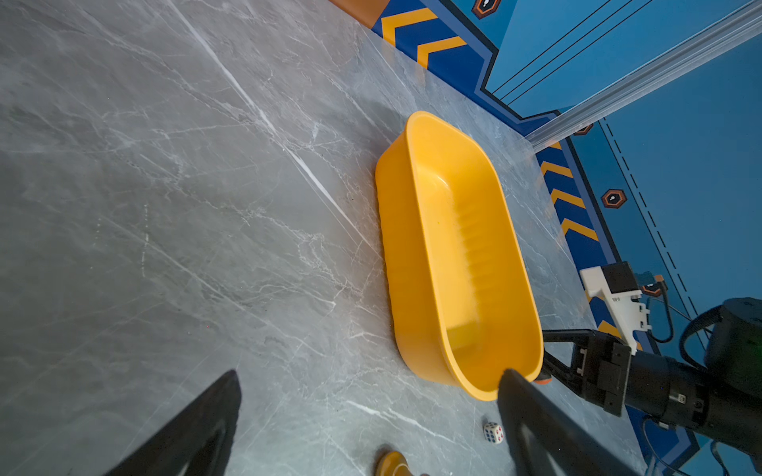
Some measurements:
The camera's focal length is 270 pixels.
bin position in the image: column 395, row 248
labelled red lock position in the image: Can't see any labelled red lock.
